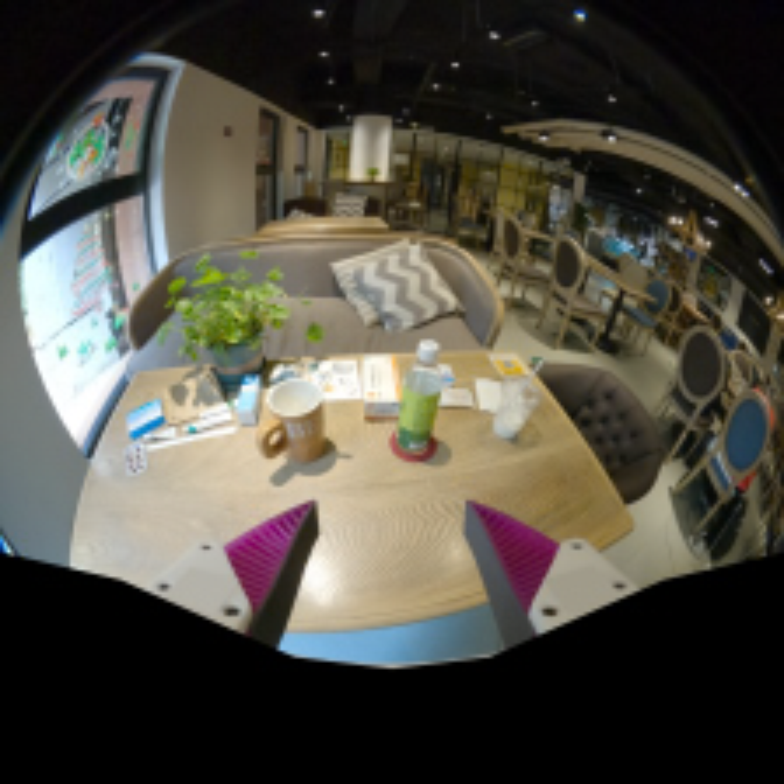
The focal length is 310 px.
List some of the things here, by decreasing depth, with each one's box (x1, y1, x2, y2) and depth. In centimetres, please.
gray chevron pillow: [332, 192, 368, 217], 343.0 cm
wooden chair: [497, 214, 550, 304], 277.2 cm
wooden chair: [536, 234, 606, 350], 204.9 cm
gray sofa: [126, 231, 504, 378], 148.4 cm
gray chevron pillow: [329, 238, 410, 326], 141.3 cm
gray chevron pillow: [354, 248, 462, 332], 136.4 cm
dark tufted armchair: [539, 364, 665, 504], 84.7 cm
white orange box: [360, 357, 402, 420], 64.7 cm
small blue white box: [234, 374, 262, 427], 55.6 cm
green potted plant: [158, 256, 290, 382], 53.2 cm
small blue white box: [126, 399, 164, 438], 51.3 cm
brown mug: [256, 378, 326, 462], 51.0 cm
green bottle: [396, 340, 441, 455], 46.0 cm

